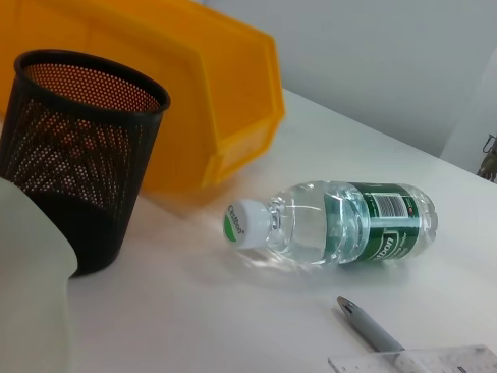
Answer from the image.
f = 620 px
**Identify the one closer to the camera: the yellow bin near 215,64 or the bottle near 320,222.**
bottle

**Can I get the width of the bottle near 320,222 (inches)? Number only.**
2.3

